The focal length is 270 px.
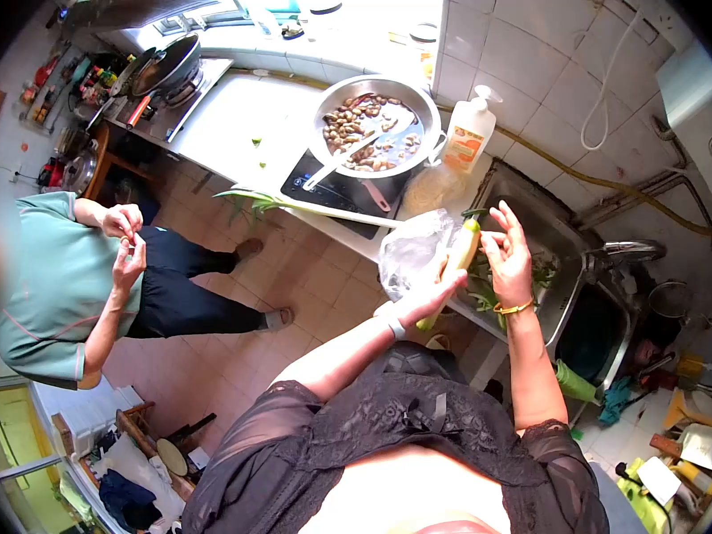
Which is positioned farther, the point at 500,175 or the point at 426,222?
the point at 500,175

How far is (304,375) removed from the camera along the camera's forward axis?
1.269 ft

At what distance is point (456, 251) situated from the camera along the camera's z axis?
0.436 m

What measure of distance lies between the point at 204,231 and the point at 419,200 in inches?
61.03

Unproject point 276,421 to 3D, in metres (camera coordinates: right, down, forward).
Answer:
(-0.091, 0.175, 0.266)

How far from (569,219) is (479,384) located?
80.8 centimetres

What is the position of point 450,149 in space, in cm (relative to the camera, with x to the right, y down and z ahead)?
(23.6, -29.9, 61.7)

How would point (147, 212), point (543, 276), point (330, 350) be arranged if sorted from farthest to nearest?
point (147, 212) → point (543, 276) → point (330, 350)

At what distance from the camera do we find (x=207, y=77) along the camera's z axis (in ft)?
2.595

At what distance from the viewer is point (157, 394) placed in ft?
5.084

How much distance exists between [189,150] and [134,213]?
20.94 inches

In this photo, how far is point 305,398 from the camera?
1.130ft

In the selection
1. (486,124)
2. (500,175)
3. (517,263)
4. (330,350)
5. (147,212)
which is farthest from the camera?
(147,212)

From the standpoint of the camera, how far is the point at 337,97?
651mm

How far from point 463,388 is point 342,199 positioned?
521 millimetres

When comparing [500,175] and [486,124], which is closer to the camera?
[486,124]

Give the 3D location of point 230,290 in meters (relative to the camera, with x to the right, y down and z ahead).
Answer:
(-0.765, 0.137, 1.544)

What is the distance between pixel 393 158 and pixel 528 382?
569mm

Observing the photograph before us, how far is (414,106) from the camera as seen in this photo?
0.636 metres

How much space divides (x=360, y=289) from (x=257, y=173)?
894 millimetres

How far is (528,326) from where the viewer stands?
0.329 meters

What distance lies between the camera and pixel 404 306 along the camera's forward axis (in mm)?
438

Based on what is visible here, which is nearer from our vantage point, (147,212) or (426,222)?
(426,222)
